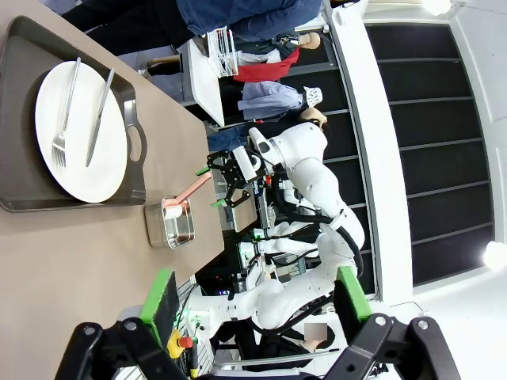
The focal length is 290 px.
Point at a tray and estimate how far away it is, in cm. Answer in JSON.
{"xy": [32, 51], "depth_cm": 31.3}
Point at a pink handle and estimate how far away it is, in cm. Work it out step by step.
Position in the image: (177, 201)
Edge pixels: (167, 206), (211, 175)
Size in the image = sqrt((211 - 167)**2 + (206 - 175)**2) = 54 px
Physical size ~ 12.9 cm
Depth = focal length * physical size / size in the image = 290 * 12.9 / 54 = 69.3 cm
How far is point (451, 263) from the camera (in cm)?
419.0
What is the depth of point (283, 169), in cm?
76.1
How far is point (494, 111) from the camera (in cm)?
361.4
